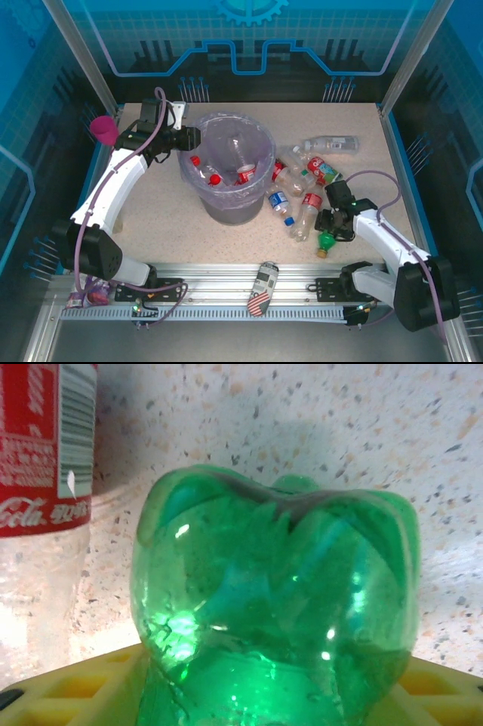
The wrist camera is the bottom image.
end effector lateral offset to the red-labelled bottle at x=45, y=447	Left by 4.9 cm.
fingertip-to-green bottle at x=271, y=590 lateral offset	Right by 0.5 cm.
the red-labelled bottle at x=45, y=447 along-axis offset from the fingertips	0.5 cm.
